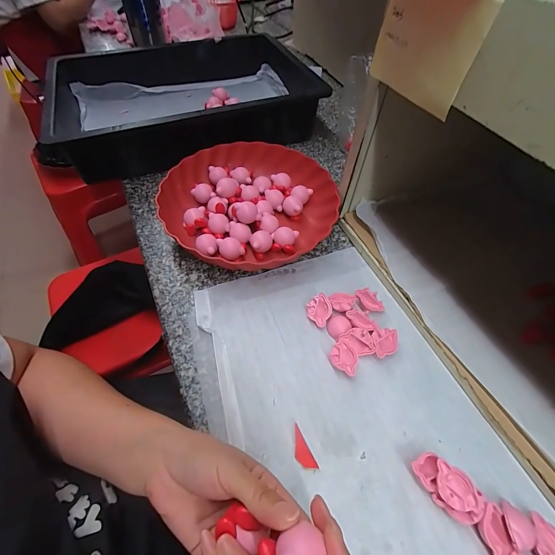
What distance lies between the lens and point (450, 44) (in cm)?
21.9

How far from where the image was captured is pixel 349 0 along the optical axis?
80.6 centimetres

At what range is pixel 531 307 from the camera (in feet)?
1.208

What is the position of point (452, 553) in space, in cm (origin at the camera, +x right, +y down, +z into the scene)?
(13.6, 21.5, 25.1)

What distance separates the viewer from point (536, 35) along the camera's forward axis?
175 mm

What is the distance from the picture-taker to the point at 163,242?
0.425m

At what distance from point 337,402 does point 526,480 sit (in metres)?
0.167

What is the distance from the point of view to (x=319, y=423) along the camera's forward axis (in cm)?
30.0

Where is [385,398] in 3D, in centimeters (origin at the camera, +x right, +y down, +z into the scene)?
(10.8, 12.1, 31.5)

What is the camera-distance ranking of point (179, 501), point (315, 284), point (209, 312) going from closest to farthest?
point (179, 501), point (209, 312), point (315, 284)

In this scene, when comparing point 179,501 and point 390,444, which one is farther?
point 390,444

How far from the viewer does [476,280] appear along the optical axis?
38.5 cm

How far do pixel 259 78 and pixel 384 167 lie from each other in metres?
0.505

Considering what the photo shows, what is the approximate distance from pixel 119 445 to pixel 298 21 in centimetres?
110.0

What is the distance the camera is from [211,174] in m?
0.480

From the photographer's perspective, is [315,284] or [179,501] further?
[315,284]

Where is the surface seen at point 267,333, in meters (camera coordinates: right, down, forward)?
(-0.012, 0.064, 0.349)

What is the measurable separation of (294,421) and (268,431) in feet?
0.088

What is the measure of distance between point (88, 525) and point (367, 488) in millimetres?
229

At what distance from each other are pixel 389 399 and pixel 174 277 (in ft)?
0.931

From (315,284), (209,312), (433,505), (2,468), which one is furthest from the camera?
(315,284)

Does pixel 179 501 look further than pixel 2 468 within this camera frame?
Yes

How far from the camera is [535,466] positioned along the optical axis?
276 mm
